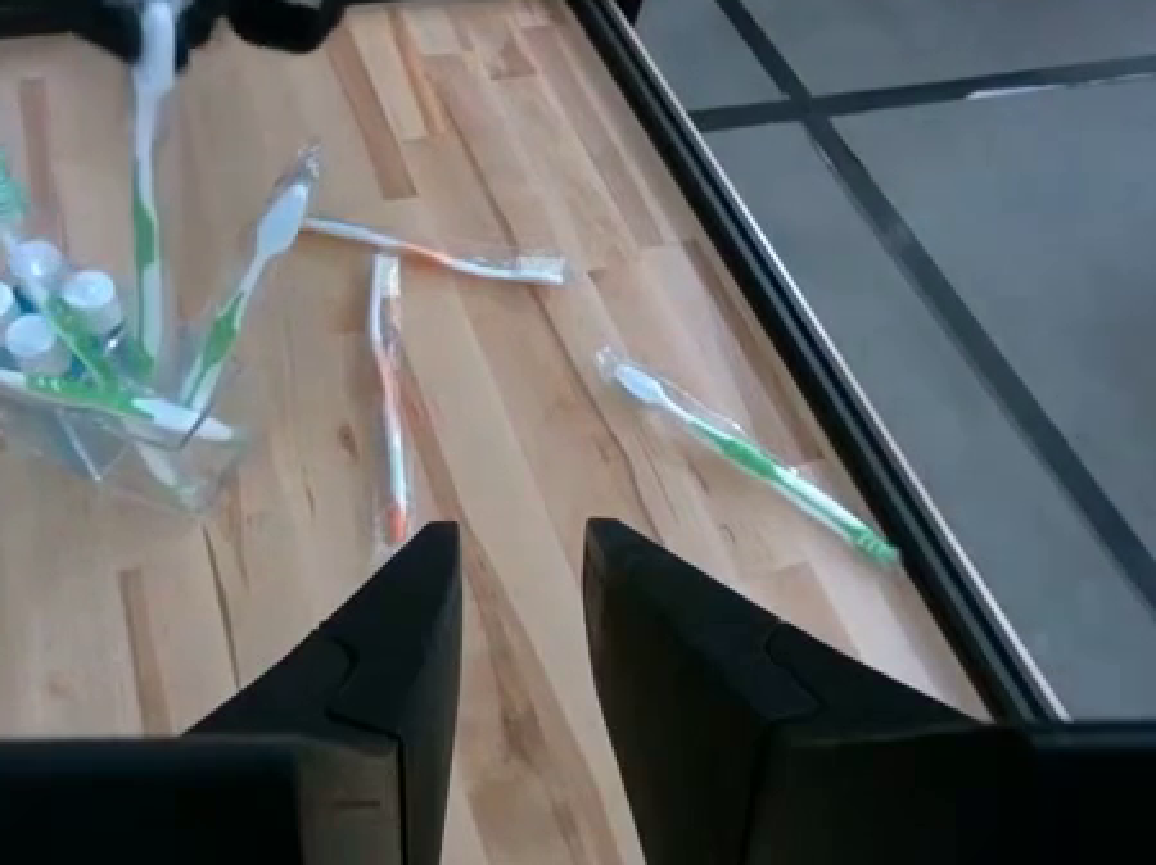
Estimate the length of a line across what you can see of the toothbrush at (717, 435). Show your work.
Real span ≈ 19.7 cm
Opposite edges: (602, 357), (898, 557)
Apparent span = √((898 - 602)² + (557 - 357)²) = 357 px
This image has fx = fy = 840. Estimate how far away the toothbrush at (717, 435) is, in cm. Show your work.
Distance from the camera = focal length · real span / apparent span = 840 · 19.7 / 357 = 46.4 cm
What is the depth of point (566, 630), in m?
0.423
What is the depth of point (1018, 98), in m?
2.120
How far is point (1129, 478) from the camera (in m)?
1.582
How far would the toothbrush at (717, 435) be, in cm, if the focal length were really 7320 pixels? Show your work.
Distance from the camera = focal length · real span / apparent span = 7320 · 19.7 / 357 = 403.9 cm
